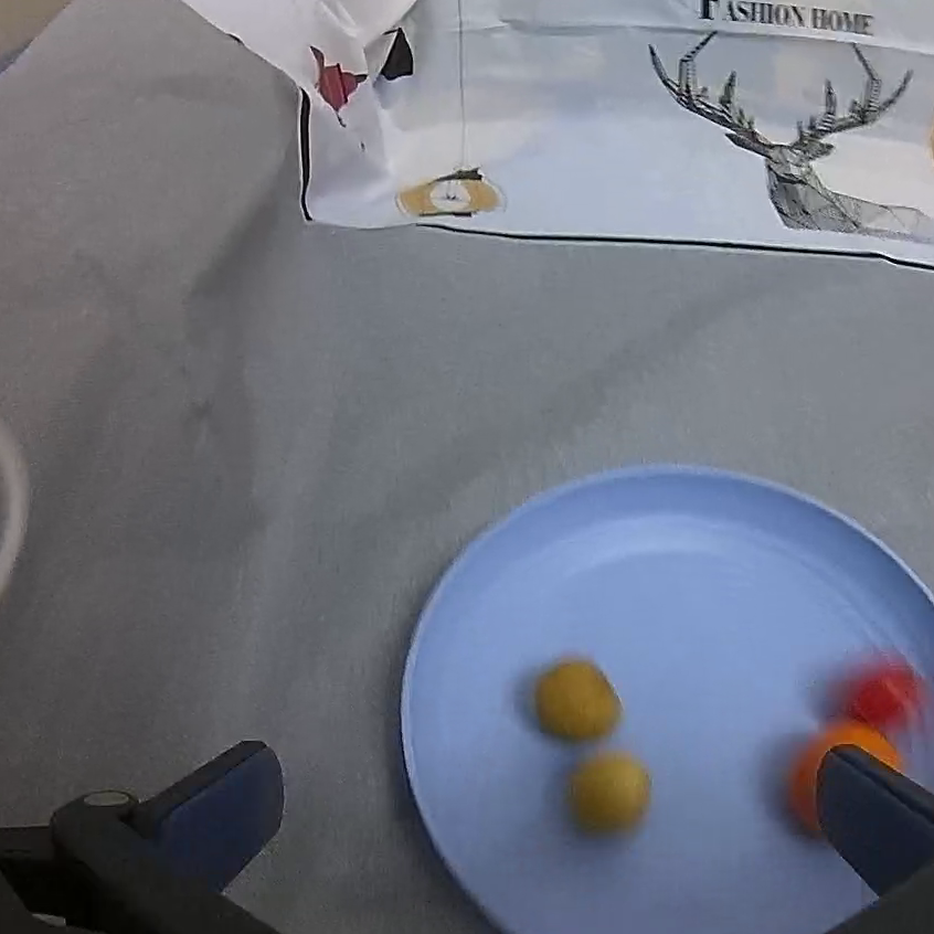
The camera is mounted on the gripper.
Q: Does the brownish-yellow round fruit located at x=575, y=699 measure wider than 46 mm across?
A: nope
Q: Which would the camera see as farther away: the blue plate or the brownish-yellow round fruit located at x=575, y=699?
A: the blue plate
